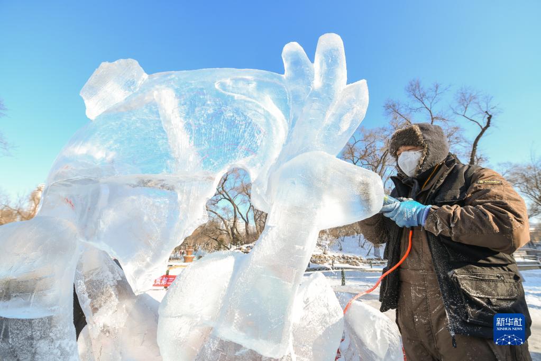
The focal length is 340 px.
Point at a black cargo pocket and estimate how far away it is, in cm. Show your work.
Position in the image: (487, 294)
Edges: (461, 295), (518, 294)
Size in the image = √((518 − 461)² + (295 − 294)²) = 57 px
Real size ≈ 19.5 cm
Depth = focal length × real size ÷ size in the image = 340 × 19.5 ÷ 57 = 116.3 cm
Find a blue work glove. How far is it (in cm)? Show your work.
Position in the image: (406, 213)
Edges: (381, 211), (428, 214)
Size in the image = √((428 − 381)² + (214 − 211)²) = 47 px
Real size ≈ 17.9 cm
Depth = focal length × real size ÷ size in the image = 340 × 17.9 ÷ 47 = 129.5 cm
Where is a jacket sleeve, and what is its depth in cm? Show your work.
Position in the image: (485, 216)
Edges: (426, 218), (526, 214)
Size in the image = √((526 − 426)² + (218 − 214)²) = 100 px
Real size ≈ 34.6 cm
Depth = focal length × real size ÷ size in the image = 340 × 34.6 ÷ 100 = 117.6 cm
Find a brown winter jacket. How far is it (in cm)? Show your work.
Position in the image: (461, 244)
Edges: (433, 168), (491, 336)
Size in the image = √((491 − 433)² + (336 − 168)²) = 178 px
Real size ≈ 63.3 cm
Depth = focal length × real size ÷ size in the image = 340 × 63.3 ÷ 178 = 120.9 cm
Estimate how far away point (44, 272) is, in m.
0.800
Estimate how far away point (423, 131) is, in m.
1.536
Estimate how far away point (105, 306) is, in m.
0.932
